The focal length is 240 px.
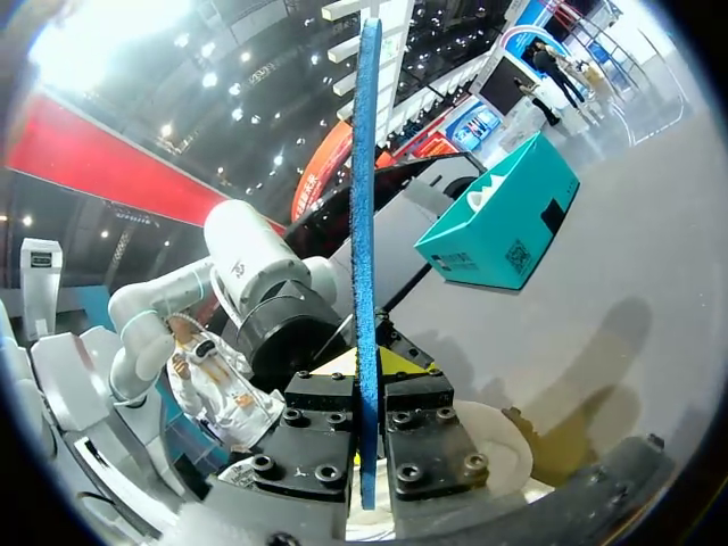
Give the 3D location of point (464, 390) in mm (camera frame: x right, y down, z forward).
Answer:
(127, 165, 262)

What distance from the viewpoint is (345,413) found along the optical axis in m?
0.071

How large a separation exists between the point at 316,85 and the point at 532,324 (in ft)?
21.234

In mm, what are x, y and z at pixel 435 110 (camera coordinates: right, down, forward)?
(2249, -4988, 6569)

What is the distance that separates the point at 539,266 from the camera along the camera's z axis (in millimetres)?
320

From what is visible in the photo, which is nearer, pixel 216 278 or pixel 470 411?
pixel 470 411

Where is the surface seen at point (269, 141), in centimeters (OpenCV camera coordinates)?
(-242.8, -301.2, 510.9)

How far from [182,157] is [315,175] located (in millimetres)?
3543

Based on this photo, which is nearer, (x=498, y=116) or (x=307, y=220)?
(x=307, y=220)

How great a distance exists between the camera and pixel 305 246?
2745 mm

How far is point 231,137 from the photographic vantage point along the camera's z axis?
425.3 cm

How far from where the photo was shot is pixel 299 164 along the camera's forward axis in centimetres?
628.6

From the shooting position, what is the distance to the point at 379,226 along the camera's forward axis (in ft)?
8.663

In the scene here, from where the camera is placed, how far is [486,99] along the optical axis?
5.344m

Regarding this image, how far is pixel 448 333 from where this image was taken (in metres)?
0.425

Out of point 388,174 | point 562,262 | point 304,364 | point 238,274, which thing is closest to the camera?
point 304,364

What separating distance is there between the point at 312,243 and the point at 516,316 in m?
2.622

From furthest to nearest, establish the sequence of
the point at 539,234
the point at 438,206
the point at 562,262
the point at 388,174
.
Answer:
the point at 388,174 → the point at 438,206 → the point at 539,234 → the point at 562,262

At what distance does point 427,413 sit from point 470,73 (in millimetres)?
9356

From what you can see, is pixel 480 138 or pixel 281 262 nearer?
pixel 281 262

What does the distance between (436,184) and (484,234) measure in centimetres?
258.7

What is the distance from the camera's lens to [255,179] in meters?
5.700

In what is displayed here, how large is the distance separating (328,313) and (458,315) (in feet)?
1.068
